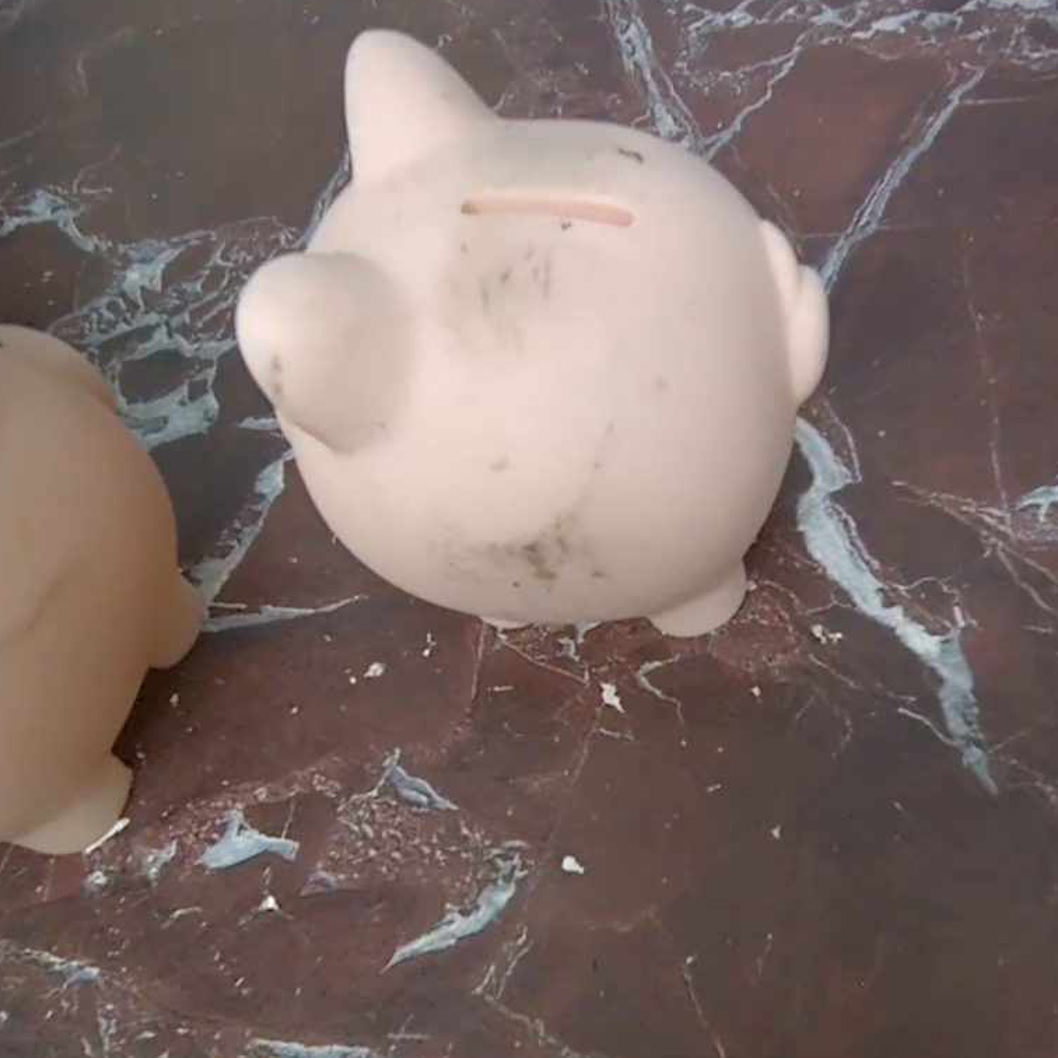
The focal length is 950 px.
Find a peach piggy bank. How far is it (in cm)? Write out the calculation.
Location: (531, 347)
Edges: (272, 260), (784, 466)
Size in the image = sqrt((784 - 272)**2 + (466 - 260)**2) = 552 px
Physical size ~ 10.2 cm
Distance from the camera = focal length * physical size / size in the image = 950 * 10.2 / 552 = 17.6 cm
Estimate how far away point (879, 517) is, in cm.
25.3
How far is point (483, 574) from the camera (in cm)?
19.6
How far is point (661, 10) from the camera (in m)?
0.36
